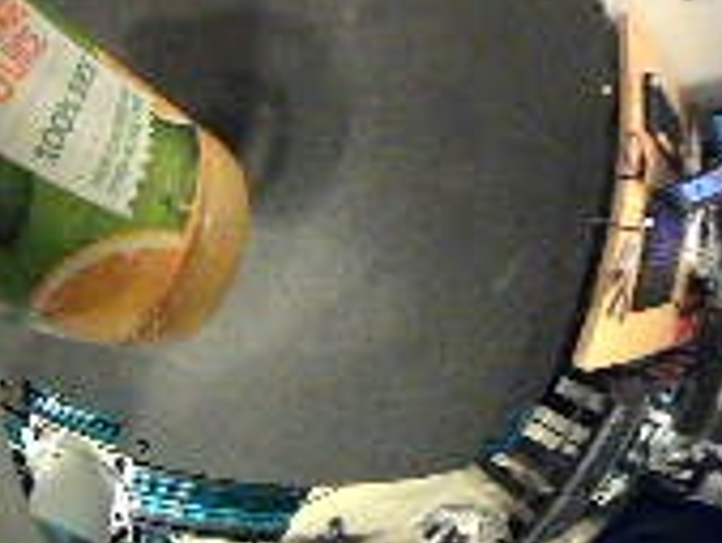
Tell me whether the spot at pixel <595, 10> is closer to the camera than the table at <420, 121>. no
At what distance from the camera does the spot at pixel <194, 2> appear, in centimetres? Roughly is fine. 18
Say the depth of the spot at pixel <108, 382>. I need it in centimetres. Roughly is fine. 23
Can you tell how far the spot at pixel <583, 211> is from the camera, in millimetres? 370
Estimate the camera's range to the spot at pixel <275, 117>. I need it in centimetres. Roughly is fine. 23
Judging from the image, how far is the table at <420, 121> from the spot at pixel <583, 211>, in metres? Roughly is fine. 0.25
